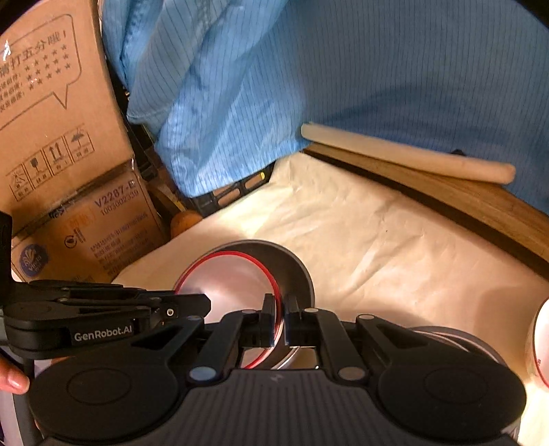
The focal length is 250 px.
Estimate the camera's range to the spot at pixel (201, 310). [inches]
Answer: 6.4 in from the camera.
Estimate the camera's range to the spot at pixel (353, 86). [inches]
Answer: 9.0 in from the camera.
Estimate the camera's range to the spot at pixel (198, 305). [inches]
Answer: 6.4 in from the camera.
Estimate the camera's range to the spot at pixel (116, 266). [inches]
Answer: 10.5 in from the camera.
Estimate the camera's range to the spot at pixel (396, 271). [inches]
Answer: 8.5 in from the camera.
Estimate the camera's range to the spot at pixel (171, 109). [inches]
Answer: 7.6 in from the camera.
If I'm looking through this camera, how far away is the spot at pixel (125, 133)? [inches]
Answer: The spot at pixel (125, 133) sits about 7.2 in away.
I want to know how far the spot at pixel (198, 305) is from the spot at pixel (171, 109). [inches]
Answer: My estimate is 6.6 in.
